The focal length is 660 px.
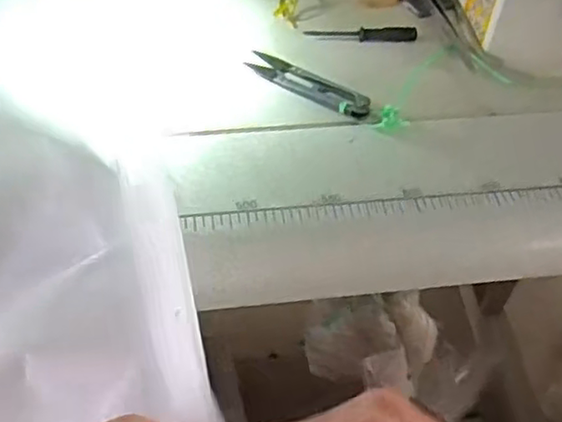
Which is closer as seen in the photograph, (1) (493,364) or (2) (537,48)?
(2) (537,48)

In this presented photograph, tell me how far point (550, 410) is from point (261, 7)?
772mm

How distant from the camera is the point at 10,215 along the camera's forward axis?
354 mm

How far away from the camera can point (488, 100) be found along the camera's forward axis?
1.459 ft

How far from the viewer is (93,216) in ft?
1.16

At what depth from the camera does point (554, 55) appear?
0.45 meters

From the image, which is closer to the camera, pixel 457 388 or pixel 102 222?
pixel 102 222

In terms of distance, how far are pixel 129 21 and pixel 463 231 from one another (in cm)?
27.5

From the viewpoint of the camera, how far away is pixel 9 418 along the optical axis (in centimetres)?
28.5

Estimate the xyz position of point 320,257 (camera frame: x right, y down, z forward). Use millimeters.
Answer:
(22, 26, 374)

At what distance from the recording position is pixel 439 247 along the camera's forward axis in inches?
15.12

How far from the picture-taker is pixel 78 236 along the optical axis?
0.35 metres

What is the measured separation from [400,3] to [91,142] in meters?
0.27

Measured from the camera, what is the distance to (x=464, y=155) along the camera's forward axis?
41.0 centimetres

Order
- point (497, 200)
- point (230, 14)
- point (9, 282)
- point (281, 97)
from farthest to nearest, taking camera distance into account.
1. point (230, 14)
2. point (281, 97)
3. point (497, 200)
4. point (9, 282)

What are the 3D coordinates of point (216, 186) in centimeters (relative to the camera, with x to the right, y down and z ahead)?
(-3.7, -1.4, 38.6)

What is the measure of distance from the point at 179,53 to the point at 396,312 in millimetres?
261

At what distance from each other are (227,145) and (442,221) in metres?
0.14

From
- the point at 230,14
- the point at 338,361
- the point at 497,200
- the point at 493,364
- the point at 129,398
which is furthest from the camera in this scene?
the point at 493,364

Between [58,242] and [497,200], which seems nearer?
[58,242]

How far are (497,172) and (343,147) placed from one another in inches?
3.71

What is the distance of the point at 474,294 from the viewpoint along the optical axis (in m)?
1.01

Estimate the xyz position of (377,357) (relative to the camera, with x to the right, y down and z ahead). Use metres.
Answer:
(0.075, 0.115, 0.519)
